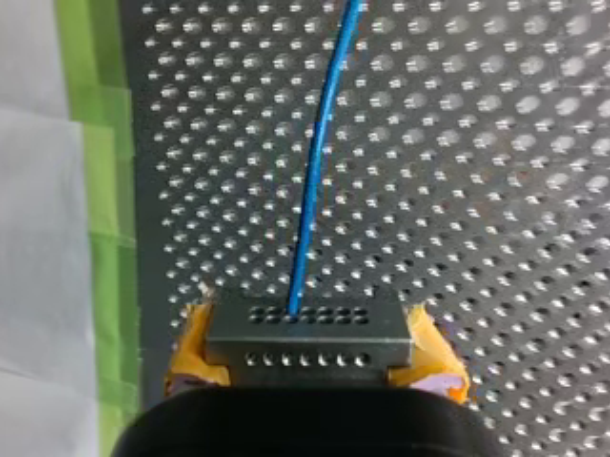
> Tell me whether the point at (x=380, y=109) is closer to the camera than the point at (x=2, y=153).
Yep
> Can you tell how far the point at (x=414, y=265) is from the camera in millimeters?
360 millimeters
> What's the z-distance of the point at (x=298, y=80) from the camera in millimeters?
353 millimeters
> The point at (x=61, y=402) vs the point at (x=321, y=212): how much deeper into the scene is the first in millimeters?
135 millimeters
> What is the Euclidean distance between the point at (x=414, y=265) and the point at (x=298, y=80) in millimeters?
135 millimeters
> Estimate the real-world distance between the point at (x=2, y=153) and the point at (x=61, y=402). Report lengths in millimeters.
222 millimeters
